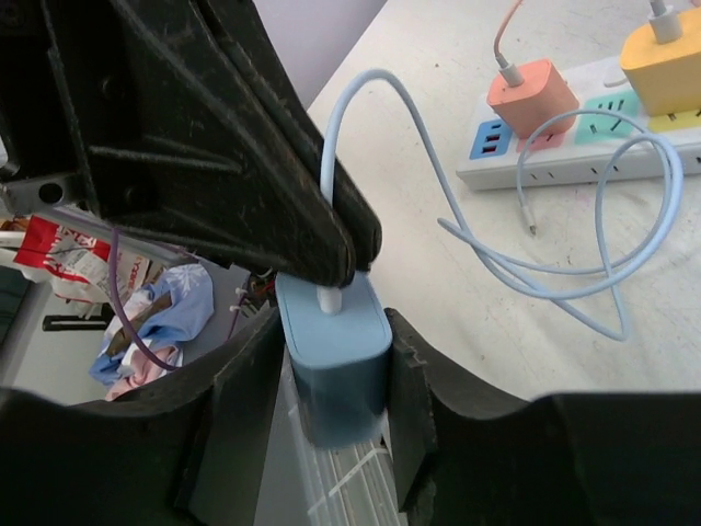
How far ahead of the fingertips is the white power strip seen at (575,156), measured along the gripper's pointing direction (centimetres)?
14.6 cm
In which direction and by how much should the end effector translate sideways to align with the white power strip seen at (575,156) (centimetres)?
right by 14.8 cm
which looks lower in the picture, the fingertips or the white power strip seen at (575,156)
the fingertips
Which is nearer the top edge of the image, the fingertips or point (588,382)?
the fingertips
